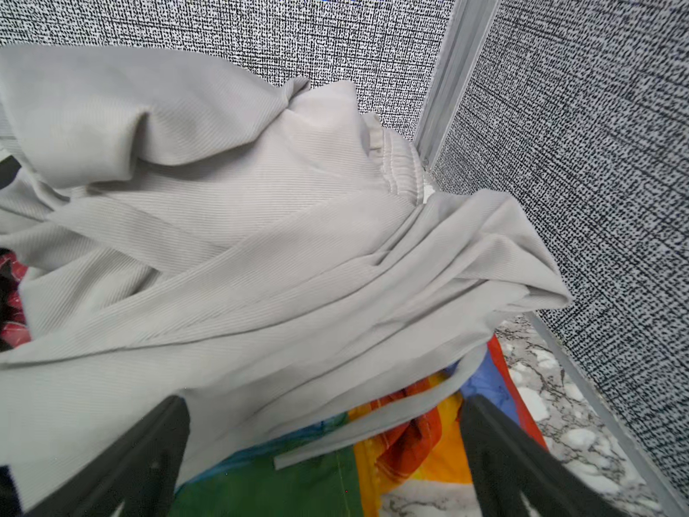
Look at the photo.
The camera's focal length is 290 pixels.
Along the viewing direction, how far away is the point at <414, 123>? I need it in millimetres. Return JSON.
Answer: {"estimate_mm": 474}
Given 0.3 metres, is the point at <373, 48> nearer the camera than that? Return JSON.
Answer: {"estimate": false}
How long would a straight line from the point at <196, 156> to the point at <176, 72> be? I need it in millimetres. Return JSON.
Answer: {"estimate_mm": 43}
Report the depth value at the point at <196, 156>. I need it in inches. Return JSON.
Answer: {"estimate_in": 3.9}
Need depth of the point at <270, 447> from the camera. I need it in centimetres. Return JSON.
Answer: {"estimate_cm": 14.0}
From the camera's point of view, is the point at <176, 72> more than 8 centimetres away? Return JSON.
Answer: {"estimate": true}
